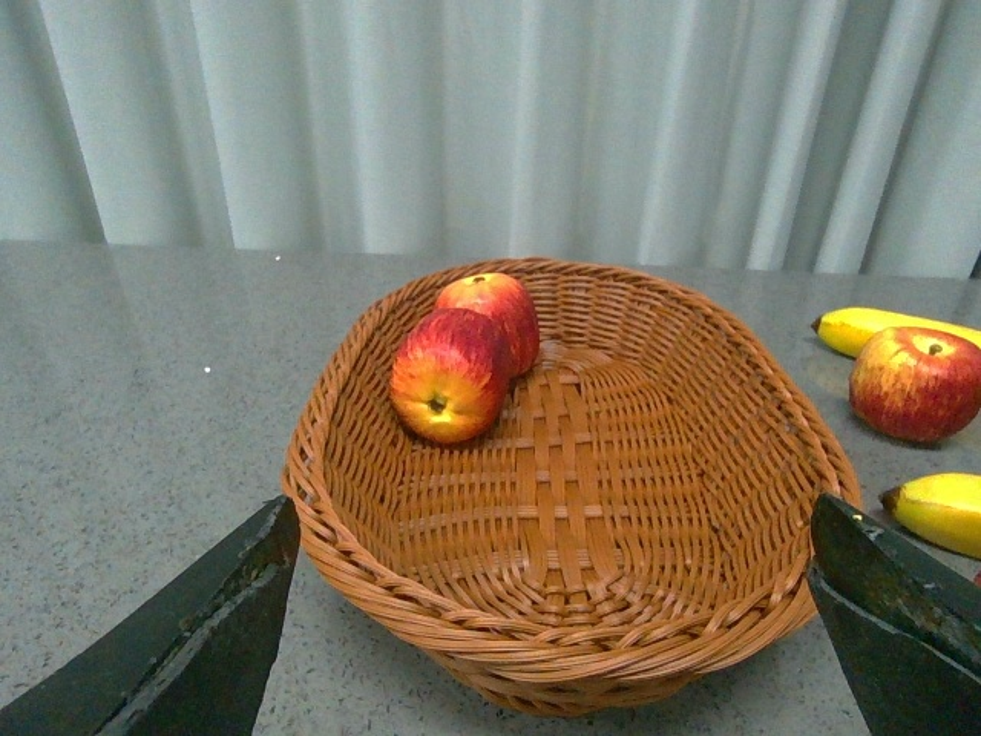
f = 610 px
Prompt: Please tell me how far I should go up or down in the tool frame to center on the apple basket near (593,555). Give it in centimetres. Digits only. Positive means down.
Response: 13.9

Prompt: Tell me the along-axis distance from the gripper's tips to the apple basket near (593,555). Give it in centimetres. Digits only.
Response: 12.2

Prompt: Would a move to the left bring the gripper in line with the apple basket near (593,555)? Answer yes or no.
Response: No

